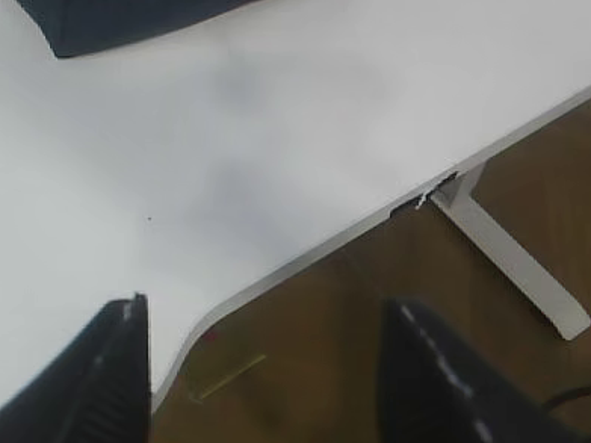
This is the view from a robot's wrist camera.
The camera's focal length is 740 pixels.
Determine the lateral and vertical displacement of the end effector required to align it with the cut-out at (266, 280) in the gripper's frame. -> 0.3 cm right and 9.2 cm down
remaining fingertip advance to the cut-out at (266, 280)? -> 17.8 cm
